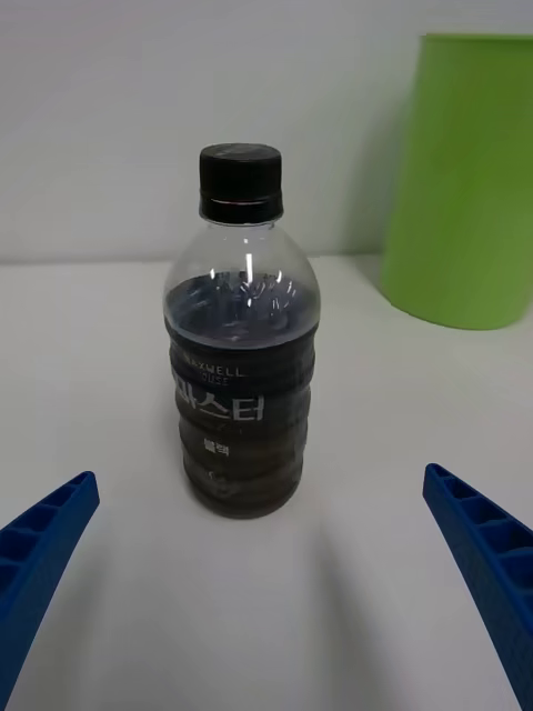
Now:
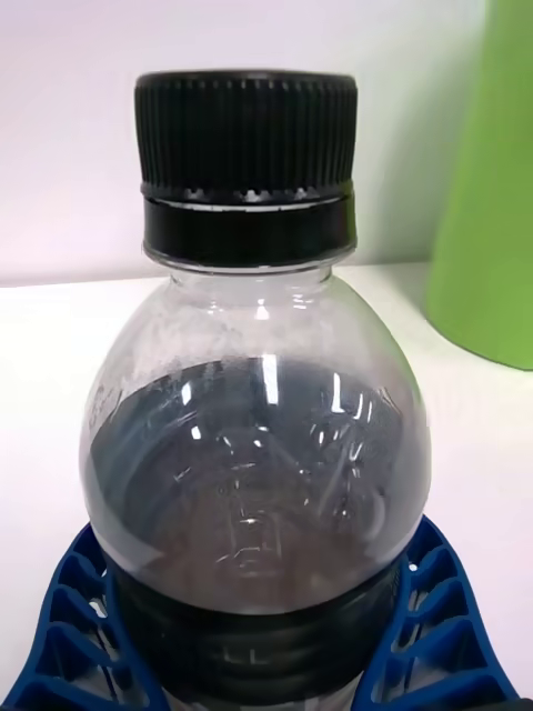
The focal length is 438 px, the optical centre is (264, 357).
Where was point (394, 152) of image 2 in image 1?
[357, 165]
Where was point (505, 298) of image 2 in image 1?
[432, 271]
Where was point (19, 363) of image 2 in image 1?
[64, 316]
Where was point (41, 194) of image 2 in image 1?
[79, 189]
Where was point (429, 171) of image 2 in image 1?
[384, 180]
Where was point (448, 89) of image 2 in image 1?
[396, 118]
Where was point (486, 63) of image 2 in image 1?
[414, 104]
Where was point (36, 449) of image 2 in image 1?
[86, 368]
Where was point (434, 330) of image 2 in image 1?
[385, 300]
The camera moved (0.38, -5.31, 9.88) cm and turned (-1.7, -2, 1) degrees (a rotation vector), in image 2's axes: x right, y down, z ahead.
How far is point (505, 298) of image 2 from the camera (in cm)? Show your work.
Match in image 1: (432, 271)
Lens distortion: small
Corrected for the turn = (432, 271) rotated by (1.7, 2, -1) degrees = (449, 253)
Disparity in x = 449 - 505 = -56 px
Pixels from centre = 449 - 264 = 185 px
Depth = (focal length * move right - pixels from centre * move ahead) / disparity = (438 * 0.38 - 185 * 9.88) / (-56) = (166.44 - 1827.8) / (-56) = -1661.36 / (-56) = 29.7 cm
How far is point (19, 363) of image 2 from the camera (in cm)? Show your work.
Match in image 1: (64, 316)
Lens distortion: small
Corrected for the turn = (64, 316) rotated by (1.7, 2, -1) degrees = (81, 307)
Disparity in x = 81 - 19 = 62 px
Pixels from centre = 81 - 264 = -183 px
Depth = (focal length * move right - pixels from centre * move ahead) / disparity = (438 * 0.38 - (-183) * 9.88) / 62 = (166.44 - (-1808.04)) / 62 = 1974.48 / 62 = 31.8 cm
